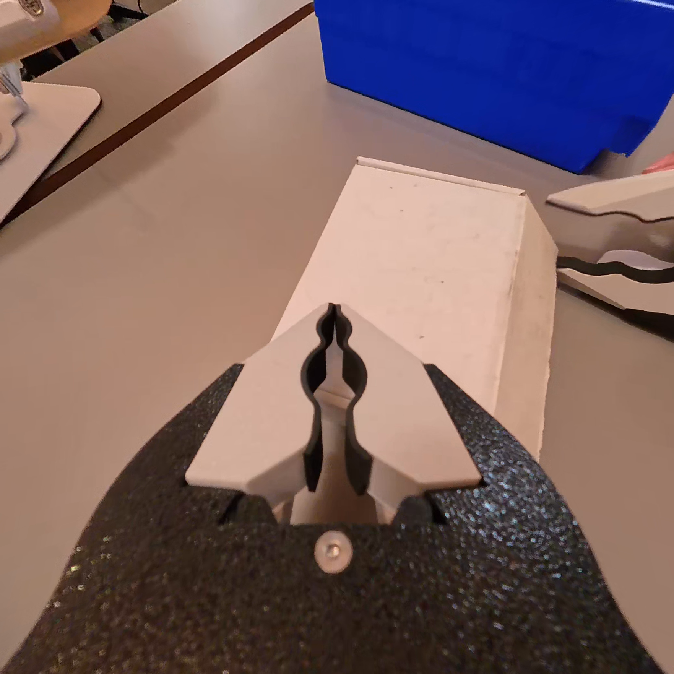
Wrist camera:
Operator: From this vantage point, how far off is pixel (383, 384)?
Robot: Maybe 0.090 m.
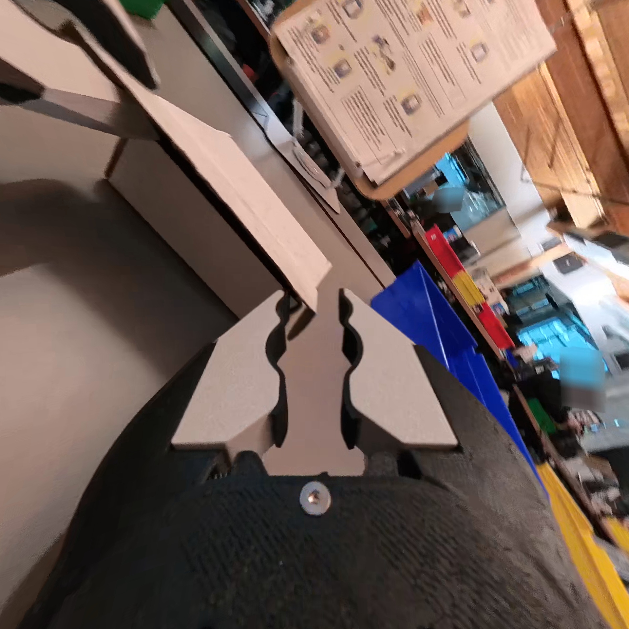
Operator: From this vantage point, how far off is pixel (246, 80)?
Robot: Maybe 0.580 m.
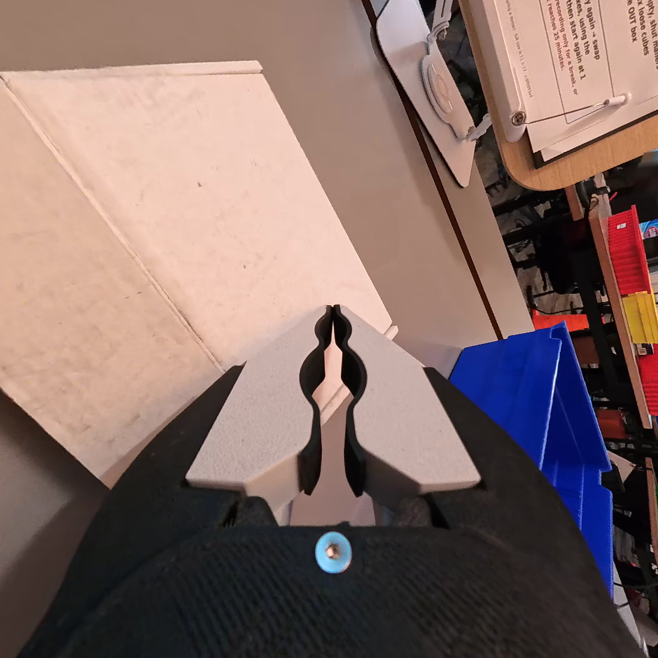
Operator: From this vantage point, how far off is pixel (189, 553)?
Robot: Maybe 0.049 m.
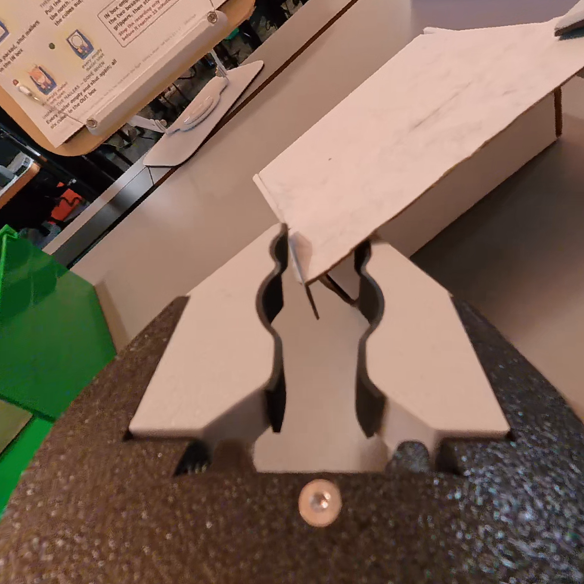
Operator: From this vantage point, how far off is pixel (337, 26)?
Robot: Maybe 0.440 m.
